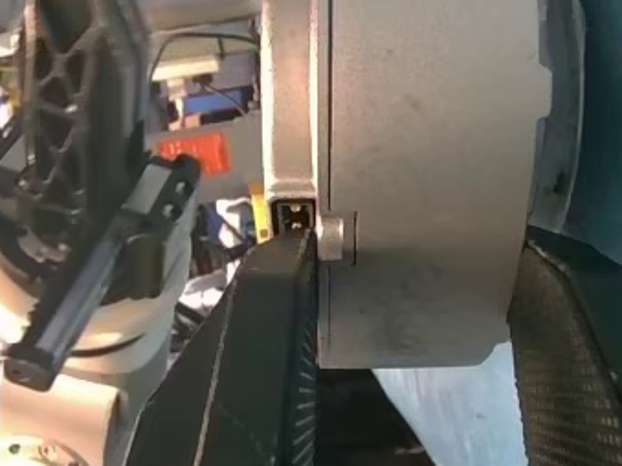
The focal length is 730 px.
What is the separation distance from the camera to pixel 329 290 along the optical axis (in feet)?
0.312

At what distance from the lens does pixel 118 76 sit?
163 mm

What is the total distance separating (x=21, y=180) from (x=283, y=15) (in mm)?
124

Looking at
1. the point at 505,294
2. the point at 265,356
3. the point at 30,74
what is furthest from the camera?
the point at 30,74

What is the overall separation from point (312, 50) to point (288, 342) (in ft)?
0.116

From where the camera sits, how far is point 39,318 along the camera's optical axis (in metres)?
0.163

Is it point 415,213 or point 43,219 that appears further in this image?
point 43,219

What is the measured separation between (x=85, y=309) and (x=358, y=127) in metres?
0.110

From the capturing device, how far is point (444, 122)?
0.083 meters

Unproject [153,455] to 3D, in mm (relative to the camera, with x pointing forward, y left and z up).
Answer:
(65, 14, -19)

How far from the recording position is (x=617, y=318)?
0.232 feet

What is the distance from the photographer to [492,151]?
0.275 feet

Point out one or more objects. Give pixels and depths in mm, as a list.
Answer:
- motor housing [419,76]: 83 mm

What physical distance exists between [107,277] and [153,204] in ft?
0.076

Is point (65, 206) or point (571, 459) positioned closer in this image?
point (571, 459)

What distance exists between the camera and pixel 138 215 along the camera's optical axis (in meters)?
0.195

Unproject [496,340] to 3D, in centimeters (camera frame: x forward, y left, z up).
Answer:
(10.1, -2.6, -1.5)

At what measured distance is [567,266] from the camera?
0.255 feet
